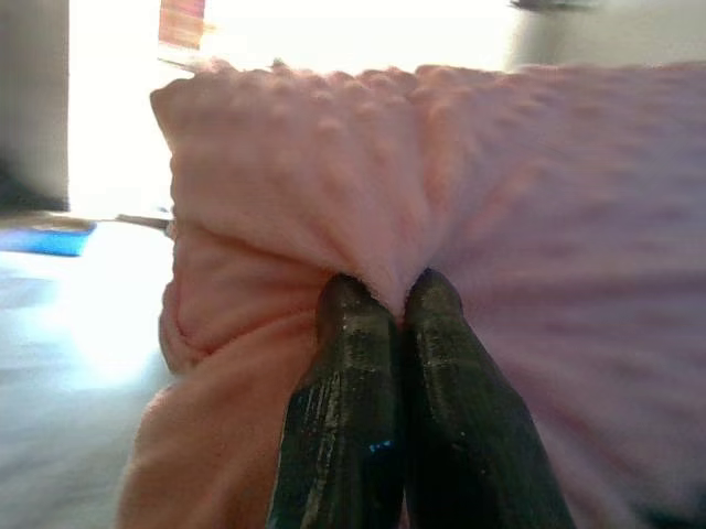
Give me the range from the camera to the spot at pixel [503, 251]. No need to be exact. 11 centimetres
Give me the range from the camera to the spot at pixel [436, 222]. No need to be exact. 10 centimetres
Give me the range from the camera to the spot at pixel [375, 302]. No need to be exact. 8 centimetres
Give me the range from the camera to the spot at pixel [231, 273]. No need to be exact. 12 centimetres
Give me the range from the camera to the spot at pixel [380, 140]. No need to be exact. 11 centimetres
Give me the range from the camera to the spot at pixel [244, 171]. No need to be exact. 12 centimetres
